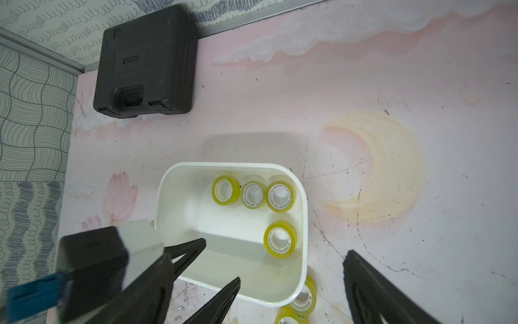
The lowest tape roll at pixel (279, 240) — how wide is it in reality? Reply in plain English.
Answer:
I'd estimate 4.9 cm.
Camera-to-lowest tape roll at pixel (279, 240) range? Reply in plain English.
Answer:
Maybe 28.9 cm.
